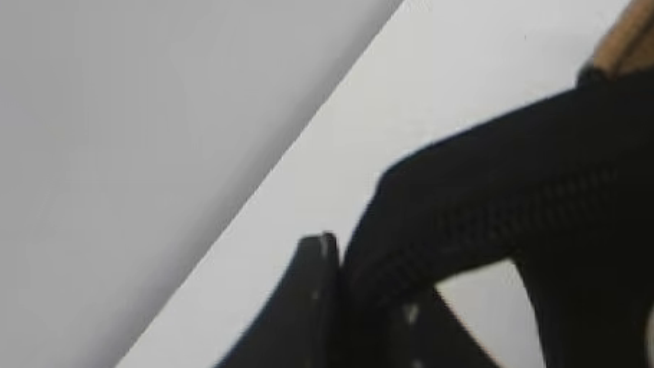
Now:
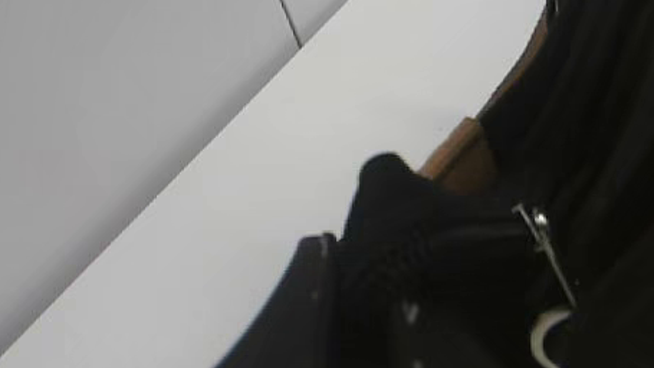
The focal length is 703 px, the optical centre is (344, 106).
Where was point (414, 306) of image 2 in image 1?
on the gripper
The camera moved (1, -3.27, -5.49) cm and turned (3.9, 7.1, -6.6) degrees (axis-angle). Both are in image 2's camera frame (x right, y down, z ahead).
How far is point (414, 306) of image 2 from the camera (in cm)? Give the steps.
In image 1: it moves with the camera, so can't triangulate
Depth by eye ≈ 9.3 cm
